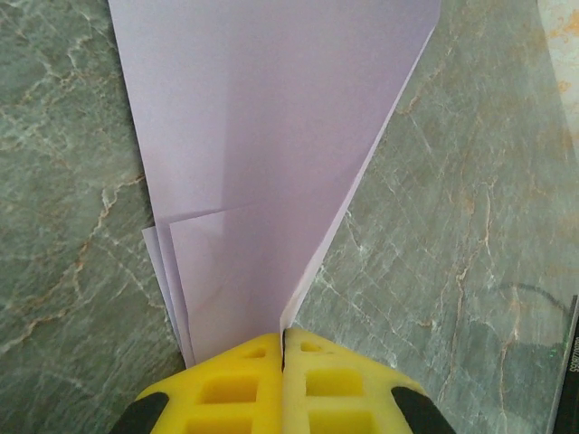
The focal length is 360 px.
Taking depth into account, the spot at pixel (543, 33) and the spot at pixel (302, 368) are 502 mm apart.
The spot at pixel (57, 285) lies at a distance from the spot at pixel (342, 58) of about 126 mm.
Between the spot at pixel (57, 285) and the spot at pixel (384, 225), the greater distance from the camera belongs to the spot at pixel (384, 225).
The spot at pixel (194, 320) and the spot at pixel (384, 225) sit about 87 mm from each other.
Of the spot at pixel (302, 368) and the spot at pixel (543, 33), the camera is farther from the spot at pixel (543, 33).
The camera is separated from the spot at pixel (342, 58) by 142 mm.
The camera is separated from the spot at pixel (194, 320) by 86 mm.
